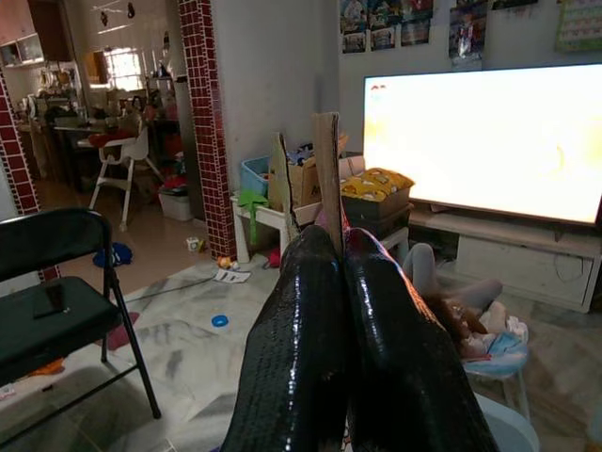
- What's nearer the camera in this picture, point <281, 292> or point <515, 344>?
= point <281, 292>
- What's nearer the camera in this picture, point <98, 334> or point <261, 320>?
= point <261, 320>
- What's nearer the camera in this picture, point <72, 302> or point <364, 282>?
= point <364, 282>
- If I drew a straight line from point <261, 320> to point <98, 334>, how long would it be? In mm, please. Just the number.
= 1152
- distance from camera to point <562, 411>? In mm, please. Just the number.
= 1118
